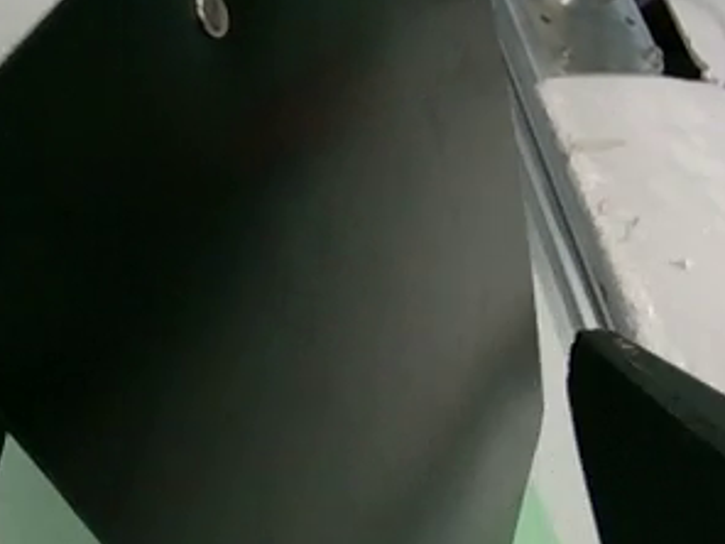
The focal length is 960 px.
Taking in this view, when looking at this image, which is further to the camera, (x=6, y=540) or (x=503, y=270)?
(x=6, y=540)

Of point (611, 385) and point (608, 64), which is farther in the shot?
point (608, 64)

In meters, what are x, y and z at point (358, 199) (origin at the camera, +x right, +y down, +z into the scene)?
(-0.001, -0.014, 0.191)

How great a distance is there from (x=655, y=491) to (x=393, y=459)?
10.0cm

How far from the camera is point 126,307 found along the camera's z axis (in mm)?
122

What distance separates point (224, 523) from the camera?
144mm

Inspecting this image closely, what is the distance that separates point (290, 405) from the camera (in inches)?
6.47

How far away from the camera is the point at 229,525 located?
14.6 centimetres

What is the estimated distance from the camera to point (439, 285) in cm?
23.8

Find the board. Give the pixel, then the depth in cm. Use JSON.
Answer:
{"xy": [246, 263], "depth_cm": 15.1}

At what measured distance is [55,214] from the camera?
0.360 ft

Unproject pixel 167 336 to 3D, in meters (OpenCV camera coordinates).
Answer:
(-0.027, 0.009, 0.130)

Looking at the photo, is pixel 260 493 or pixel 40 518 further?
pixel 40 518

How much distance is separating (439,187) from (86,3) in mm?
133

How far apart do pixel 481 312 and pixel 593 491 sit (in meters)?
0.133

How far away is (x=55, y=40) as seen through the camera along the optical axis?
0.360 feet

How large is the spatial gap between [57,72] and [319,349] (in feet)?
0.261

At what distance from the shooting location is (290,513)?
165mm
